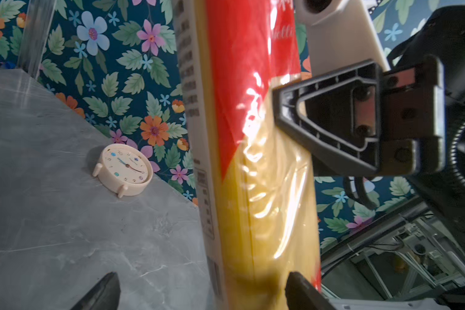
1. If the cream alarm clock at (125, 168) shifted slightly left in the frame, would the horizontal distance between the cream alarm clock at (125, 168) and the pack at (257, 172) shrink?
no
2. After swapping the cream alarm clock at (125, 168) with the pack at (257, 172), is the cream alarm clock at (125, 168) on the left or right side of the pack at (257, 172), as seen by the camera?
right
